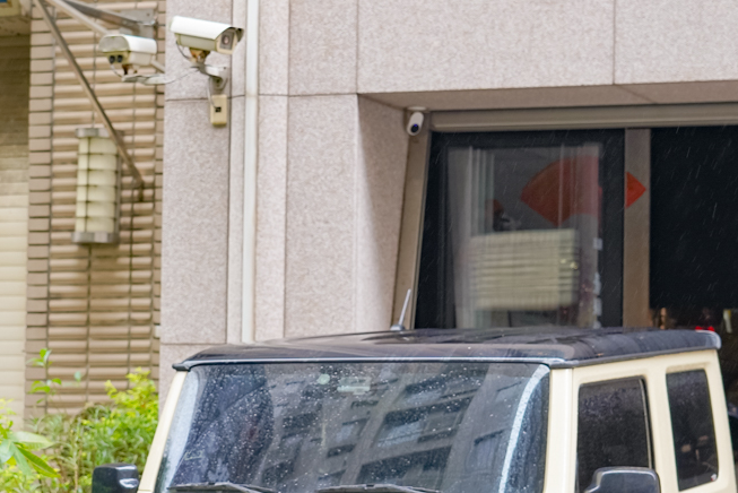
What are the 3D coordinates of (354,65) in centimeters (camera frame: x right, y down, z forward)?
(-8, -99, 1064)

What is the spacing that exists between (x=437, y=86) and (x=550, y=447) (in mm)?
4212

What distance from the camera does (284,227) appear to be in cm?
1070

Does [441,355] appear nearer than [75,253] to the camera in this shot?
Yes

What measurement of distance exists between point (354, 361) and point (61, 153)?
5.91 m

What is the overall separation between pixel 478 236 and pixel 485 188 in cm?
29

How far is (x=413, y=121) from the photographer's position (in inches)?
439

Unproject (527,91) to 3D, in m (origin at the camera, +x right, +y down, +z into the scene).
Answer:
(0.85, -0.84, 10.55)

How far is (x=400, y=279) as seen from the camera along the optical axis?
11206 millimetres

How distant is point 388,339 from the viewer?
743cm

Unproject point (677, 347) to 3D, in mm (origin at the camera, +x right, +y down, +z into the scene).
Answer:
(1253, 413, 7899)

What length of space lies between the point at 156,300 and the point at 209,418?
5.21 m

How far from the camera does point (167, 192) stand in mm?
10839

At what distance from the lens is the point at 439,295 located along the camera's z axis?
1143 centimetres

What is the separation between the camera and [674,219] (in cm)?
1228

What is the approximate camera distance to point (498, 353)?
6879 millimetres

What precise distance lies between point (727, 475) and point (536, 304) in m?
2.94

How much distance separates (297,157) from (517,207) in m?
1.42

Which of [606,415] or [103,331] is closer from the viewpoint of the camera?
[606,415]

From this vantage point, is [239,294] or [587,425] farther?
[239,294]

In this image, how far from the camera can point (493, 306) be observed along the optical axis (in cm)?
1129
